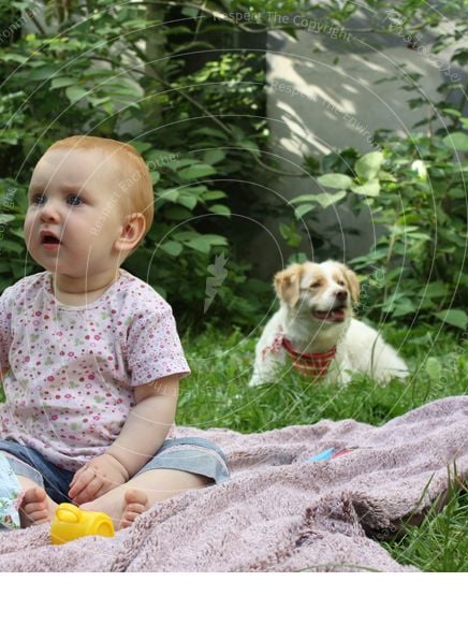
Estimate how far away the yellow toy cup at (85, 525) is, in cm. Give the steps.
Endpoints: (49, 531), (113, 521)
Actual size ≈ 7.3 cm
Size in pixels = √((113 - 49)² + (531 - 521)²) = 65 px
Focal length ≈ 1030 px
Depth = focal length · actual size / size in pixels = 1030 · 7.3 / 65 = 115.7 cm
